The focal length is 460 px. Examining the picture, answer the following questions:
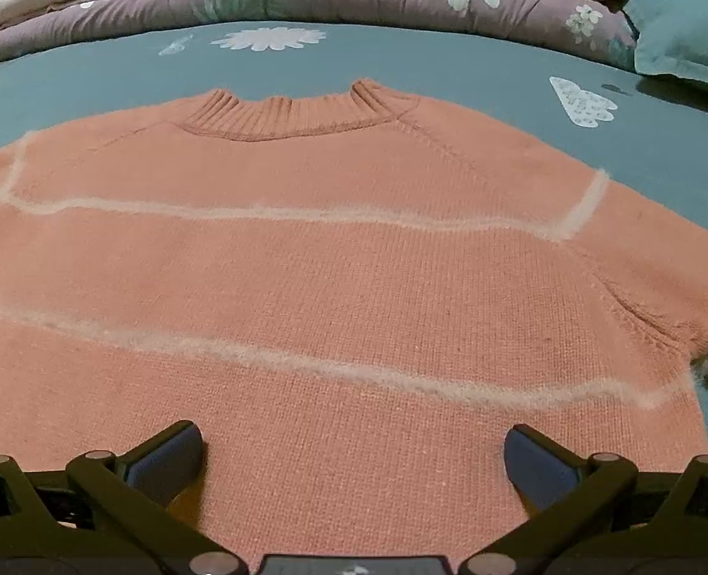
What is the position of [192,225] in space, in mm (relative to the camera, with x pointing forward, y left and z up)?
(224, 80, 32)

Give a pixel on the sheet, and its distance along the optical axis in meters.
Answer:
(686, 164), 0.319 meters

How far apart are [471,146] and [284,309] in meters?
0.17

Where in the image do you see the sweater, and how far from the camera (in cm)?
[321,264], 19.8 cm

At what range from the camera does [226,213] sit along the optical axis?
230mm

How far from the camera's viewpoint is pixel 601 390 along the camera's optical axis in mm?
144

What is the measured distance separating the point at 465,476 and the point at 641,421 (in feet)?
0.21

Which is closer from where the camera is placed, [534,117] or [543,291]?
[543,291]

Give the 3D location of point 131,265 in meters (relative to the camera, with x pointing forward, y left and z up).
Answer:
(0.202, 0.103, 0.011)

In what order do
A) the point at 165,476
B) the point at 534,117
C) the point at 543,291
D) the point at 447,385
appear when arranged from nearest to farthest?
the point at 165,476
the point at 447,385
the point at 543,291
the point at 534,117

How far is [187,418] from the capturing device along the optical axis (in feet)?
0.47

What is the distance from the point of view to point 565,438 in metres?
0.13

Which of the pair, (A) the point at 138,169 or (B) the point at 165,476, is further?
(A) the point at 138,169

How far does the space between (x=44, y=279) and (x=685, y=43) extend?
26.67 inches

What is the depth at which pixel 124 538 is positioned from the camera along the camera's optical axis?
0.202 feet

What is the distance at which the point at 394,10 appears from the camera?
1.974ft

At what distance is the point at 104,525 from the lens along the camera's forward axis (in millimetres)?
66

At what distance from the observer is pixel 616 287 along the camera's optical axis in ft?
0.59
